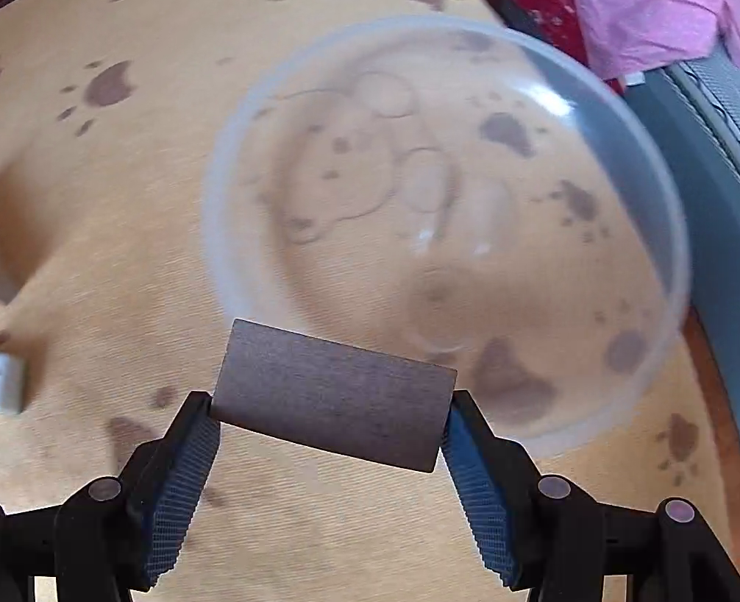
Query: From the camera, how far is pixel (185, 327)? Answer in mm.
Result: Somewhere near 196 mm.
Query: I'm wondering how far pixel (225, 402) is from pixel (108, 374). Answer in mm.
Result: I'd say 116 mm.
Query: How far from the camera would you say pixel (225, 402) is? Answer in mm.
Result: Close to 109 mm.
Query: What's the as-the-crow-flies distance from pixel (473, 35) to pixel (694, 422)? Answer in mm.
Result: About 243 mm.
